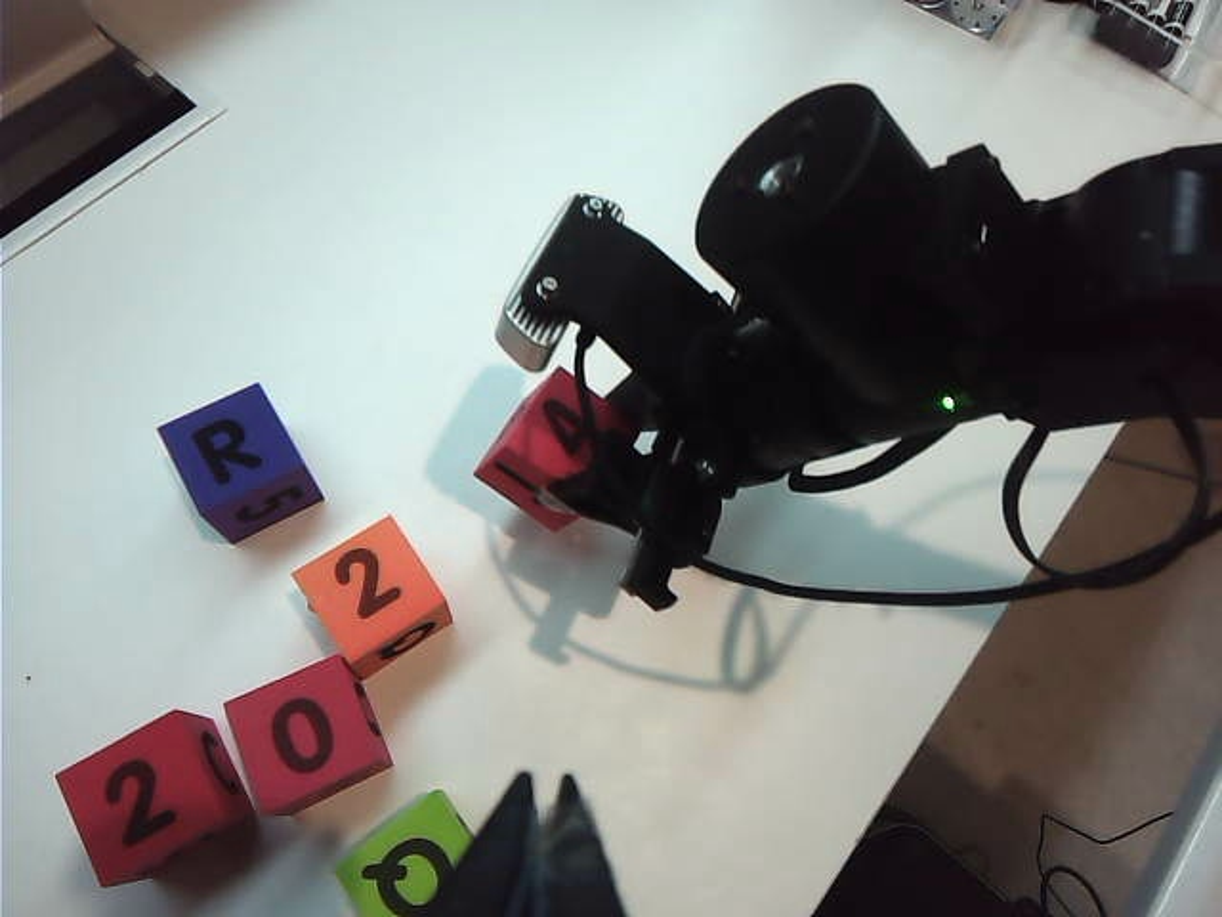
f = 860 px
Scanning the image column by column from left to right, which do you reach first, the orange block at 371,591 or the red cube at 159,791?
The red cube.
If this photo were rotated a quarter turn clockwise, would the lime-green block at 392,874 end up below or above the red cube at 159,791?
Below.
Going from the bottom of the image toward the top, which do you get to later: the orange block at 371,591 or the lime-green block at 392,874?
The orange block.
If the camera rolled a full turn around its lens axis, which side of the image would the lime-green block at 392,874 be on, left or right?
Left.
